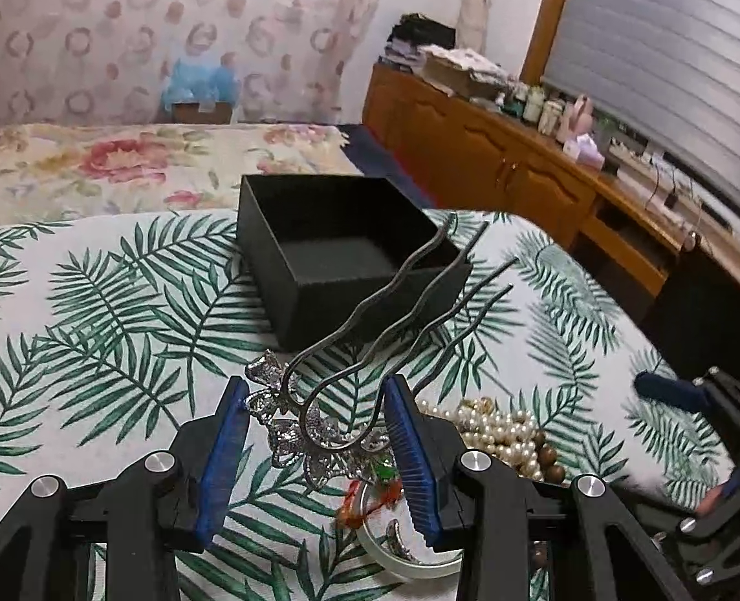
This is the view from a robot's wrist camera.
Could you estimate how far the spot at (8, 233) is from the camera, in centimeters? Approximately 22 centimeters.
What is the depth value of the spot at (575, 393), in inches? Approximately 11 inches.
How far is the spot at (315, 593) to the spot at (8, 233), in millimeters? Approximately 338 millimeters.
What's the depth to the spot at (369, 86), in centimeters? Approximately 213 centimeters.
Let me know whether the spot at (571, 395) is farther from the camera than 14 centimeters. Yes.
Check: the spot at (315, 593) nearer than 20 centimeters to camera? Yes.
